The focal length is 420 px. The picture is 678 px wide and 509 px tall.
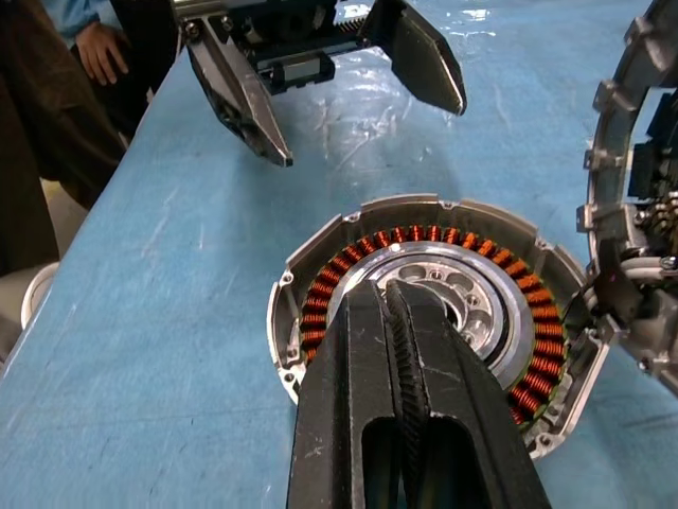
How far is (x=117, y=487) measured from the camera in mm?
129

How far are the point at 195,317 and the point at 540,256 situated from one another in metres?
0.132

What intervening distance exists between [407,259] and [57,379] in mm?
140

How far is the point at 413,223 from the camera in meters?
0.151

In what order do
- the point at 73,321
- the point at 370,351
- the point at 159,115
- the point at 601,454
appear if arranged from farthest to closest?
1. the point at 159,115
2. the point at 73,321
3. the point at 601,454
4. the point at 370,351

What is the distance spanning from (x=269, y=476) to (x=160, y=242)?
0.126m

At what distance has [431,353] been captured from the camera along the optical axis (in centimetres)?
6.7

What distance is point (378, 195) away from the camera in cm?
21.7

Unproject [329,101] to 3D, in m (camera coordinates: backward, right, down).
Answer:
(-0.290, -0.002, -0.107)

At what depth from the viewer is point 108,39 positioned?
86.7cm

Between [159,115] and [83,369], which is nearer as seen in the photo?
[83,369]

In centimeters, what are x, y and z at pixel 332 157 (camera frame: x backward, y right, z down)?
(-24.4, 0.0, -5.6)

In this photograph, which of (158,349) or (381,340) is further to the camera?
(158,349)

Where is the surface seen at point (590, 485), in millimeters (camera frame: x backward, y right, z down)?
(-120, 76, 68)

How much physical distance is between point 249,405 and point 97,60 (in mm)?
975

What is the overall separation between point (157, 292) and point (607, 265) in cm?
16.8

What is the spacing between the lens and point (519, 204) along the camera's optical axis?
8.11 inches

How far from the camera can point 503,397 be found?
0.210ft

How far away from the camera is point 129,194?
0.236 meters

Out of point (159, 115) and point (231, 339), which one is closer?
point (231, 339)

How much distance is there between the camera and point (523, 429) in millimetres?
102

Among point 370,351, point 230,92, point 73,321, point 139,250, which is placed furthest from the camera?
point 139,250

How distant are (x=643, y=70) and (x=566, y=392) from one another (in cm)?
8.2
